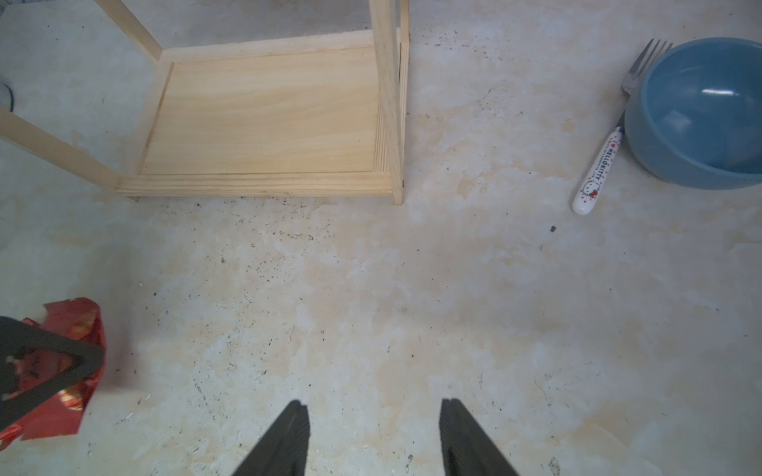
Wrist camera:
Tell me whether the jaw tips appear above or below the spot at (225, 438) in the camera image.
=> above
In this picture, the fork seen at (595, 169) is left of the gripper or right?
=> right
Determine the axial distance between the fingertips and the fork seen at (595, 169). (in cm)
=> 17.5 cm
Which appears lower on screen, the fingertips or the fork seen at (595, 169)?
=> the fingertips
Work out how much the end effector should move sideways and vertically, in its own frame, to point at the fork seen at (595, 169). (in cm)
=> right by 18.8 cm and up by 4.5 cm
